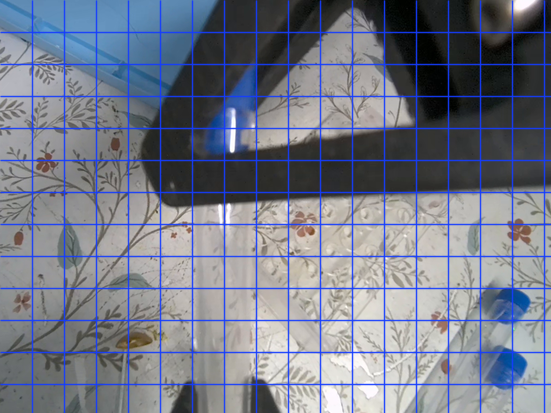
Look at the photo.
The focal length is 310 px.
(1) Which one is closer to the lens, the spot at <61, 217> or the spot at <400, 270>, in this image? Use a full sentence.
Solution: Between the spot at <61, 217> and the spot at <400, 270>, the one more in the foreground is the spot at <61, 217>.
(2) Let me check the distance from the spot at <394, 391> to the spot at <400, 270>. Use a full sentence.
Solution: The distance from the spot at <394, 391> to the spot at <400, 270> is 71 millimetres.
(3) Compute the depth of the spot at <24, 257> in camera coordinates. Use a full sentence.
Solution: Measured from the camera, the spot at <24, 257> is 164 millimetres away.
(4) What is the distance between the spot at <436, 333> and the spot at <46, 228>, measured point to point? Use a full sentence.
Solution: The Euclidean distance from the spot at <436, 333> to the spot at <46, 228> measures 257 millimetres.
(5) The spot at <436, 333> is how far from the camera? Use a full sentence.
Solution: The estimated depth of the spot at <436, 333> from the camera is 216 millimetres.
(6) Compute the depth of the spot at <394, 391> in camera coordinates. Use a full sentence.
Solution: In this image, the depth of the spot at <394, 391> is roughly 195 millimetres.
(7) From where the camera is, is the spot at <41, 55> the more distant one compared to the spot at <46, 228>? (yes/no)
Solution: yes
